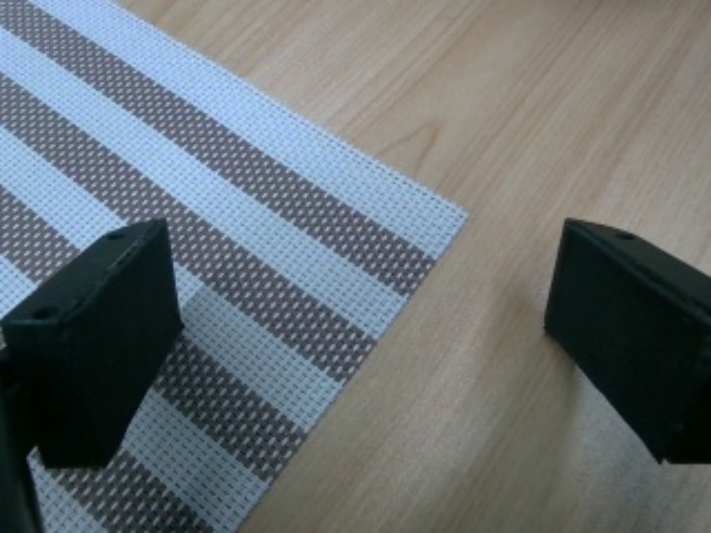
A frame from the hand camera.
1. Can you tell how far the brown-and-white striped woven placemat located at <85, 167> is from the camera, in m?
0.115 metres.
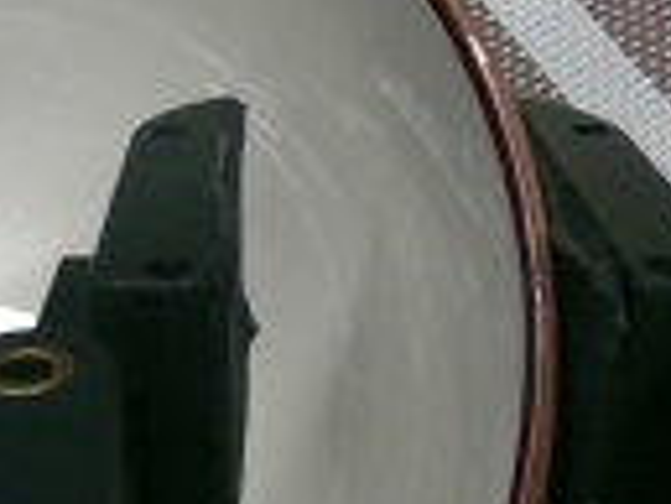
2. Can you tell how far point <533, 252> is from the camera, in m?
0.086 metres.
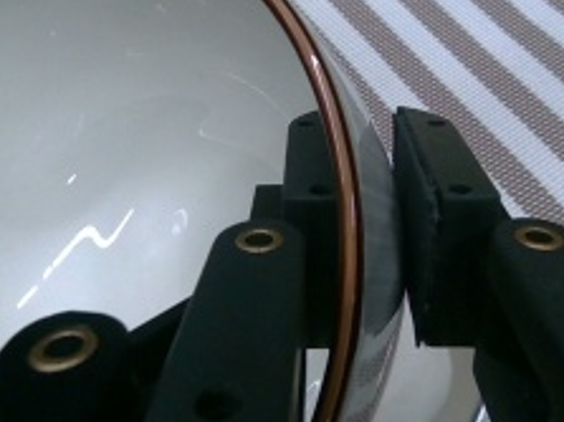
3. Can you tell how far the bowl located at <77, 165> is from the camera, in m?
0.187 metres.
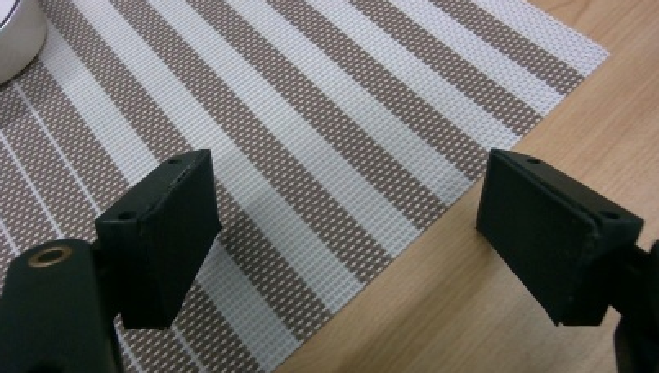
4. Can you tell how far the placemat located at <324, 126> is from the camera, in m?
0.117 metres.
